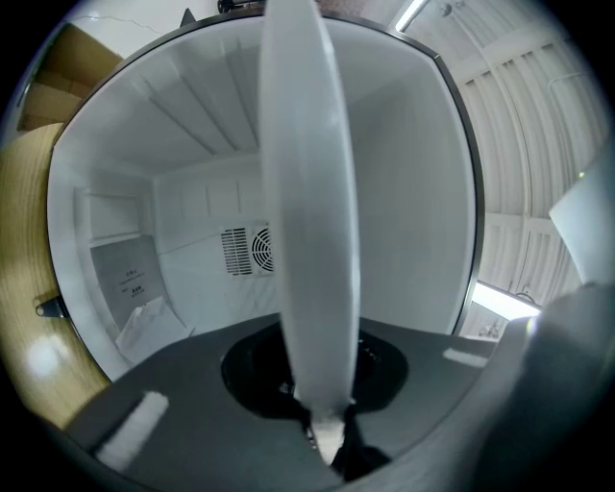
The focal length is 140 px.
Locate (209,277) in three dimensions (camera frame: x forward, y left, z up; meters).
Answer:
(0.217, 0.170, -0.057)

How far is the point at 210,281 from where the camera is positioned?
8.60 inches

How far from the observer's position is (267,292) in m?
0.24

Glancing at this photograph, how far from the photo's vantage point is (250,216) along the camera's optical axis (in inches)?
8.32

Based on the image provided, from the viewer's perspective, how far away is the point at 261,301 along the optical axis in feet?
0.78

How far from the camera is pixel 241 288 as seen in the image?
9.02 inches

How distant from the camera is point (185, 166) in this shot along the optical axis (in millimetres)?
178

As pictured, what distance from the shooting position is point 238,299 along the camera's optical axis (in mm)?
231

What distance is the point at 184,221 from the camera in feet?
0.64

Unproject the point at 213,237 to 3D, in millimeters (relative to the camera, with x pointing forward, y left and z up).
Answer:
(208, 153, 9)

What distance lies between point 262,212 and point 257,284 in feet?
0.39

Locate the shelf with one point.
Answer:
(307,231)
